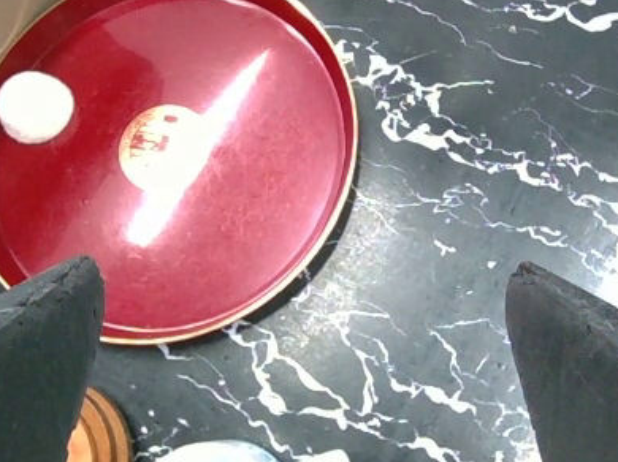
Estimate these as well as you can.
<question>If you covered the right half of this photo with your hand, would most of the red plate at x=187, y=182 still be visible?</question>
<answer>Yes</answer>
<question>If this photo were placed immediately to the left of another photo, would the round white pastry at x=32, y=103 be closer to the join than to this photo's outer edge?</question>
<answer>No</answer>
